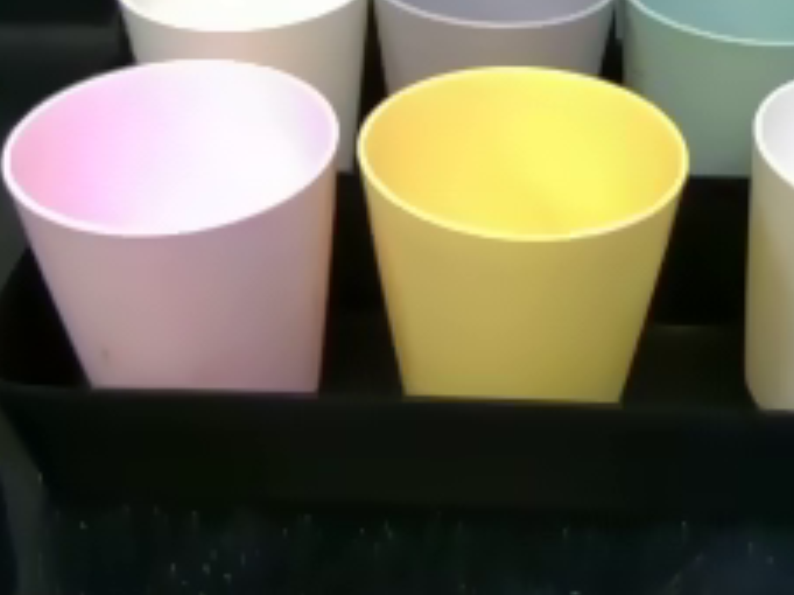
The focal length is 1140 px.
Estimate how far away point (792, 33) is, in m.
0.356
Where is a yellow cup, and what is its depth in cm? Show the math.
Pixel: (519, 159)
Opposite edges: (511, 398), (526, 69)
Apparent span = sqrt((526 - 511)^2 + (398 - 69)^2) = 329 px
Actual span: about 8.2 cm
Depth = focal length * actual span / apparent span = 1140 * 8.2 / 329 = 28.4 cm
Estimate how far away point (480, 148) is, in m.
0.287
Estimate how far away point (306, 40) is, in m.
0.312
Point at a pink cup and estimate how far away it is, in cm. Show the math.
Pixel: (169, 162)
Opposite edges: (165, 388), (173, 62)
Apparent span = sqrt((173 - 165)^2 + (388 - 62)^2) = 326 px
Actual span: about 7.9 cm
Depth = focal length * actual span / apparent span = 1140 * 7.9 / 326 = 27.6 cm
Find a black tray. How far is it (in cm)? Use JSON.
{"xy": [680, 453], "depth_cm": 25.9}
